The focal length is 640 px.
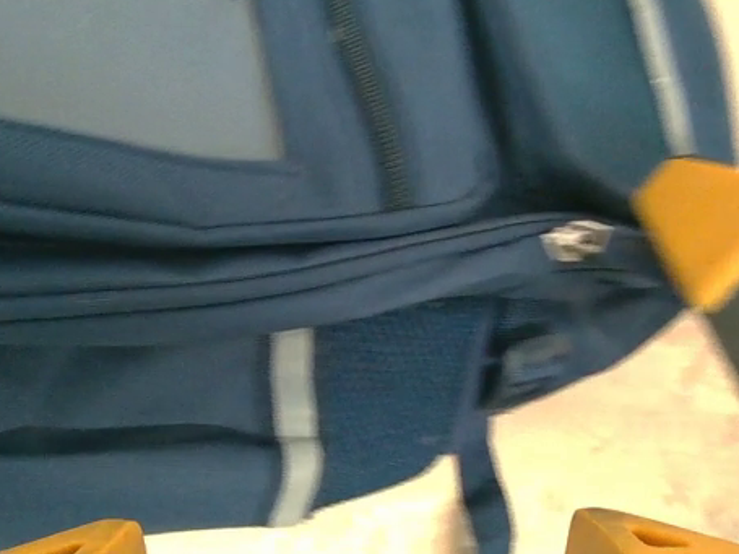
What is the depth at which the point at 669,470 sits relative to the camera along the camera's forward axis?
0.426m

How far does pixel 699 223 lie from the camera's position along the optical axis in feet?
0.515

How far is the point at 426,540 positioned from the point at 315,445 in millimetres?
152

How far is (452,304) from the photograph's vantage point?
200mm

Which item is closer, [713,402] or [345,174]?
[345,174]

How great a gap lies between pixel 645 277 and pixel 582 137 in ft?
0.160

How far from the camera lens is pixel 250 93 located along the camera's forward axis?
6.55 inches

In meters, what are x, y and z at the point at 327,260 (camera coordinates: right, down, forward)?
(-0.011, -0.004, 0.161)

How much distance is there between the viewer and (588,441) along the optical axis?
0.380m

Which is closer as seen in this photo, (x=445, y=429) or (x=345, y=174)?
(x=345, y=174)

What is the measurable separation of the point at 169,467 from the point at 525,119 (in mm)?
147

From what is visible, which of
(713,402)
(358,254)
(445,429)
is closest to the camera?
(358,254)

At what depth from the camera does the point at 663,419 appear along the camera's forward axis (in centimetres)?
42.9

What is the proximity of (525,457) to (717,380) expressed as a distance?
21.7 cm

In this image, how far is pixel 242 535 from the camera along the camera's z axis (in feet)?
0.811

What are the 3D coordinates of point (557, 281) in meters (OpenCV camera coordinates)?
(0.059, 0.002, 0.202)

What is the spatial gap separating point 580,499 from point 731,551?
321mm

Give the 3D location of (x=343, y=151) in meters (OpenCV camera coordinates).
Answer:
(-0.007, -0.032, 0.167)

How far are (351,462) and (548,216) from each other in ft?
0.305

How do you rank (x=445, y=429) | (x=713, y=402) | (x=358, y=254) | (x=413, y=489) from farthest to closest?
(x=713, y=402) > (x=413, y=489) > (x=445, y=429) > (x=358, y=254)

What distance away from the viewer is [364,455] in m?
0.190

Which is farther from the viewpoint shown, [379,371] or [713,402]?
[713,402]

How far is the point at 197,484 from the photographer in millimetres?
174
